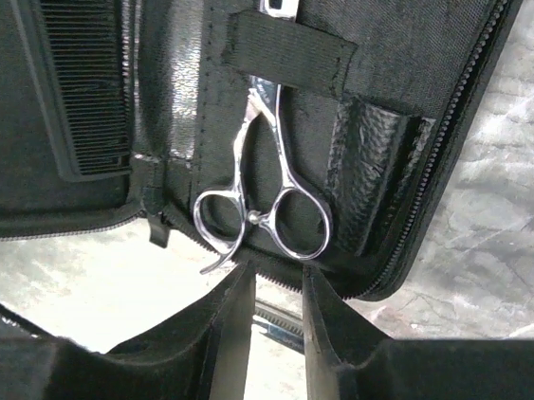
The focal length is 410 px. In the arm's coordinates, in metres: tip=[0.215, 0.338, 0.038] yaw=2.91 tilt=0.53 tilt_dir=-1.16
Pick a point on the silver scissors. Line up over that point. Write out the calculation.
Silver scissors: pixel (264, 91)
Where the gripper would land: (297, 242)
Error right in the image ≈ -0.012 m
Error up in the image ≈ 0.060 m
Image right, in the arm's axes = (cos(yaw), sin(yaw)) = (cos(2.91), sin(2.91)) = (-0.973, 0.230)
Image up, in the arm's axes = (-sin(yaw), cos(yaw)) = (-0.230, -0.973)
Move = error right × image right + error up × image up = -0.012 × (-0.973, 0.230) + 0.060 × (-0.230, -0.973) = (-0.002, -0.061) m
Target = tip + move = (0.215, 0.338) + (-0.002, -0.061) = (0.213, 0.277) m
Distance to move = √((-0.002)² + (-0.061)²) = 0.061 m
Lined up before the move (within 0.02 m)? 0.061 ≥ 0.02, so no
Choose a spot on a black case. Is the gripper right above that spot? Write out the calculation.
Black case: pixel (2, 172)
Where the gripper would land: (297, 242)
Error right in the image ≈ -0.100 m
Error up in the image ≈ 0.033 m
Image right, in the arm's axes = (cos(yaw), sin(yaw)) = (cos(2.91), sin(2.91)) = (-0.973, 0.230)
Image up, in the arm's axes = (-sin(yaw), cos(yaw)) = (-0.230, -0.973)
Move = error right × image right + error up × image up = -0.100 × (-0.973, 0.230) + 0.033 × (-0.230, -0.973) = (0.090, -0.055) m
Target = tip + move = (0.215, 0.338) + (0.090, -0.055) = (0.305, 0.283) m
Distance to move = √(0.090² + (-0.055)²) = 0.105 m
Lined up (within 0.02 m)? 0.105 ≥ 0.02, so no
